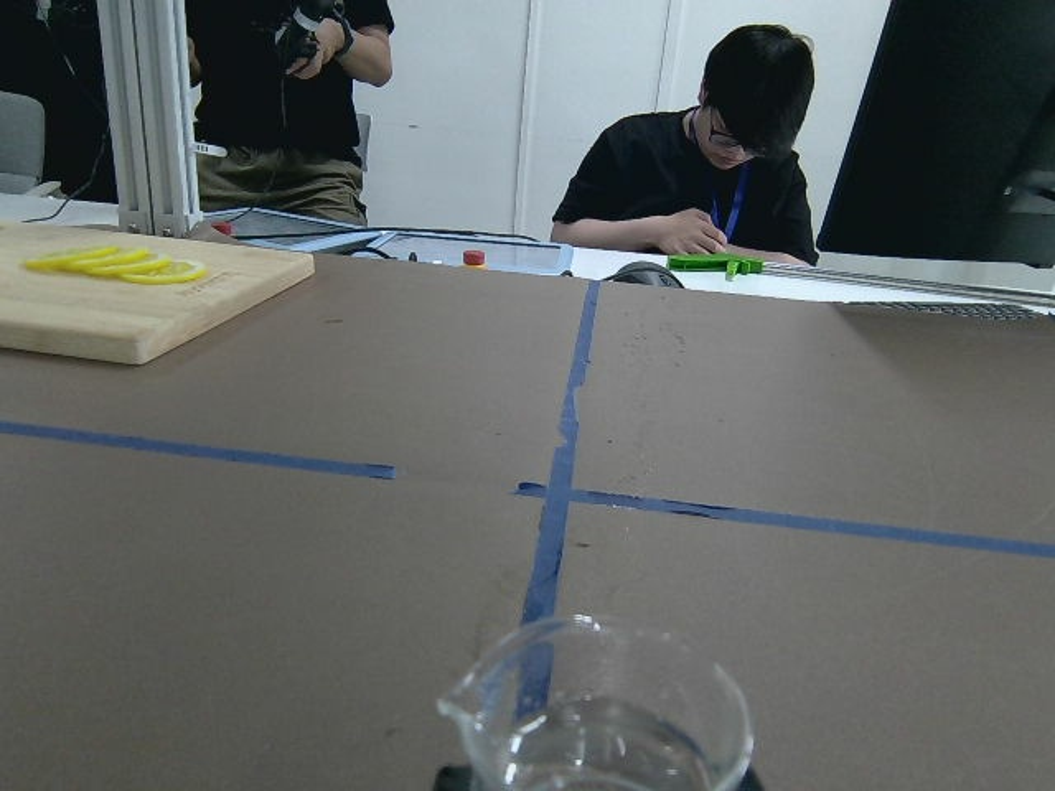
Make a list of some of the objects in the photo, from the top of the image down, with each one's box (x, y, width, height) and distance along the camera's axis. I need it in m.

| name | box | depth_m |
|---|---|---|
| black monitor | [818, 0, 237, 267] | 0.696 |
| wooden cutting board | [0, 222, 313, 142] | 0.439 |
| yellow lemon slice | [23, 246, 97, 24] | 0.518 |
| yellow lemon slice | [61, 247, 92, 25] | 0.527 |
| green plastic object | [668, 254, 95, 26] | 1.239 |
| yellow lemon slice | [84, 255, 87, 22] | 0.524 |
| yellow lemon slice | [117, 260, 91, 25] | 0.532 |
| black computer mouse | [605, 260, 79, 28] | 1.092 |

